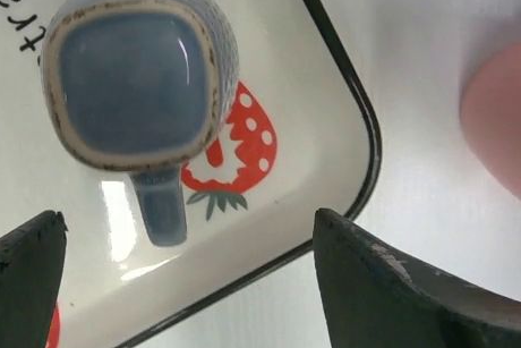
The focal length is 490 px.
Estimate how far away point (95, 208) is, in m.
0.219
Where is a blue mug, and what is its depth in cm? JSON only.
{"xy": [141, 56], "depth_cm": 11.4}
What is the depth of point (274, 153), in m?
0.215
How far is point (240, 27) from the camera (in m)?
0.201
